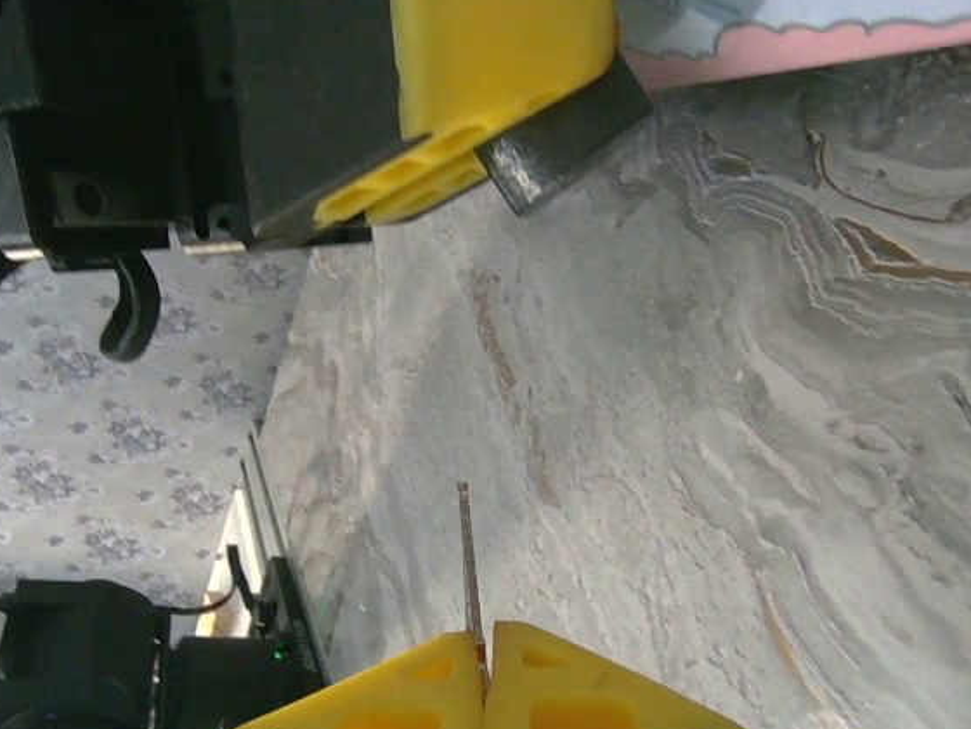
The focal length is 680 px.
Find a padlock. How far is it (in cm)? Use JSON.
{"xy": [564, 144], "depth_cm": 12.2}
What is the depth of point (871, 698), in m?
0.120
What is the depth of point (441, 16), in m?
0.103
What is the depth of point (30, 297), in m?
0.539
